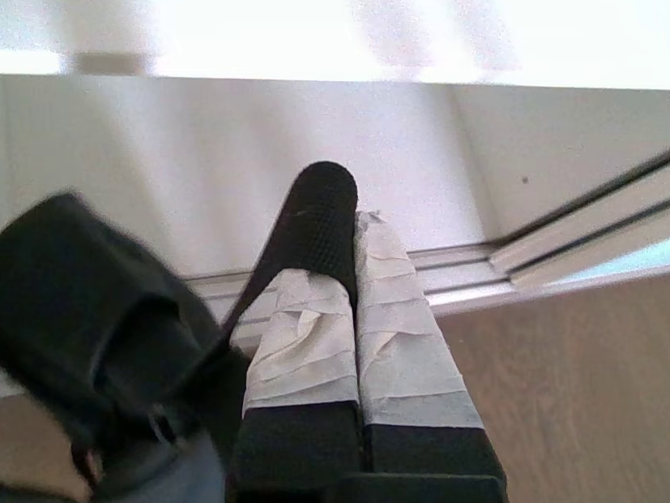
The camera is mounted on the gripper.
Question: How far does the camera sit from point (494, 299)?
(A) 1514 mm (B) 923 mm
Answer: (B) 923 mm

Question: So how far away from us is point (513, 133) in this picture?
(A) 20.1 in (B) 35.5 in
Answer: (B) 35.5 in

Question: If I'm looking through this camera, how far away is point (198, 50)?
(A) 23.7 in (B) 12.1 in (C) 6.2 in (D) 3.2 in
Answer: (B) 12.1 in

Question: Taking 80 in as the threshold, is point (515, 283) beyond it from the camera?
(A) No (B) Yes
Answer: (A) No

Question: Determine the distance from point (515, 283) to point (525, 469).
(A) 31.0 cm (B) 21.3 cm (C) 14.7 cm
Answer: (A) 31.0 cm

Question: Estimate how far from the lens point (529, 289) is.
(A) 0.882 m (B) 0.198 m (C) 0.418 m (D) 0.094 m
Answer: (A) 0.882 m

